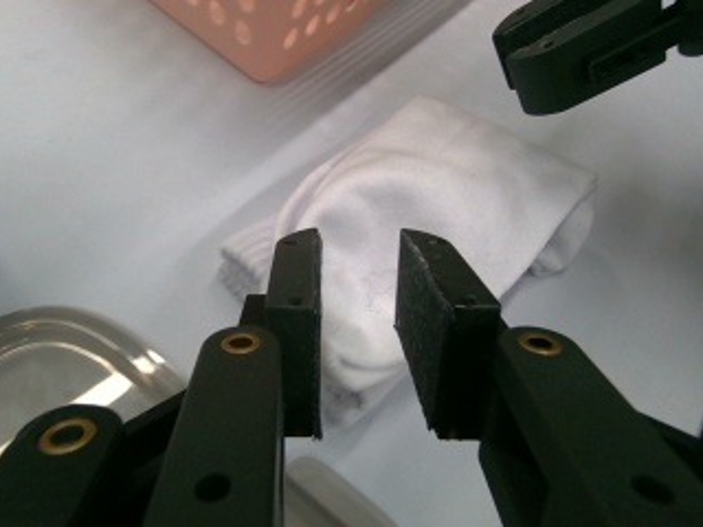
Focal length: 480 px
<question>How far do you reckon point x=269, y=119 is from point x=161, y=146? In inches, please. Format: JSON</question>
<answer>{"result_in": 1.9}</answer>
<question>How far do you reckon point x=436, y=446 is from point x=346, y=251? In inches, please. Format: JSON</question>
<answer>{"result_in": 3.1}</answer>
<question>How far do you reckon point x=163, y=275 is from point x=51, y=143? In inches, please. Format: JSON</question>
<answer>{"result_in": 2.7}</answer>
